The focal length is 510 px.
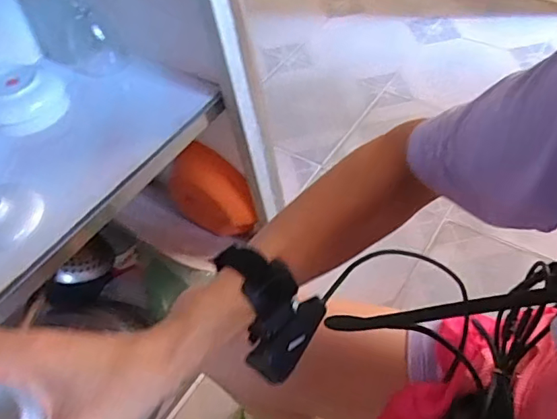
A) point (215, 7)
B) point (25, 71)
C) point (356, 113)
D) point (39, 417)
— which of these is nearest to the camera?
point (39, 417)

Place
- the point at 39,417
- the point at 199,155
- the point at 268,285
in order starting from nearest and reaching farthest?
1. the point at 39,417
2. the point at 268,285
3. the point at 199,155

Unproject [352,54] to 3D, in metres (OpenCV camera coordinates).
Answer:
(0.213, -0.439, 1.427)

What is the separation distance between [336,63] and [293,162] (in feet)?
1.250

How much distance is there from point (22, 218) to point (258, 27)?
1118 millimetres

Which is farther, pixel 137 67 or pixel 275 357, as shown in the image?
pixel 137 67

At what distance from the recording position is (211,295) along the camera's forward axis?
0.339m

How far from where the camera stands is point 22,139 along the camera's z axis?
28.73 inches

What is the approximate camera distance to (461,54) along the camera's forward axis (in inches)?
56.33

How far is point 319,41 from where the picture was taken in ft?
5.053

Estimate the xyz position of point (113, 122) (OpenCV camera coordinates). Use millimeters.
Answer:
(-230, -123, 747)

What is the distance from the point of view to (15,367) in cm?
29.6

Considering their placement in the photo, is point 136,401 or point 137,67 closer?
point 136,401

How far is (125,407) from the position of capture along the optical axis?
304 mm

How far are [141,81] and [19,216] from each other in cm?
27.1

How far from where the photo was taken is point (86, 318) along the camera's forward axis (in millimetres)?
811

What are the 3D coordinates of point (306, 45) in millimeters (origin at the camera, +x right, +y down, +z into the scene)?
(88, -496, 1542)

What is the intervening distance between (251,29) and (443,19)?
0.592 meters

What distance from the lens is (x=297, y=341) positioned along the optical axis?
1.235 feet

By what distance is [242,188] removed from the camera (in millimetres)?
862

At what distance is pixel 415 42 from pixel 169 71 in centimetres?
96.2

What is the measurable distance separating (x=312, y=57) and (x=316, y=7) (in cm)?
45.9

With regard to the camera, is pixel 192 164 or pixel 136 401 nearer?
pixel 136 401
